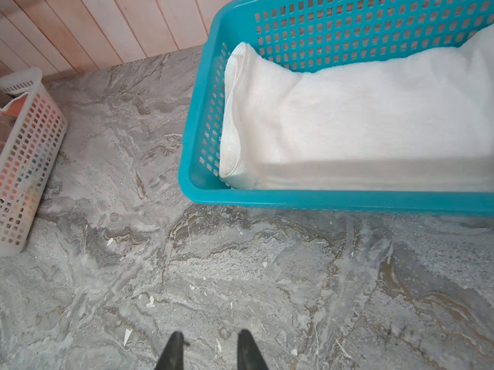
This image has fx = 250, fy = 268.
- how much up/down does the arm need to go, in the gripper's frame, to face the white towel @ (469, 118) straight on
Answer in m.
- 0.044 m up
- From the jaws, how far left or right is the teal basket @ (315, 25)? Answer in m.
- 0.134 m right
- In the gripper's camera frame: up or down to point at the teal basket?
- up
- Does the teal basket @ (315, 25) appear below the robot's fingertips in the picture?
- no
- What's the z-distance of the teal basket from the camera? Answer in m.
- 0.309 m
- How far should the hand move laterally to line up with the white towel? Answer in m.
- 0.258 m right
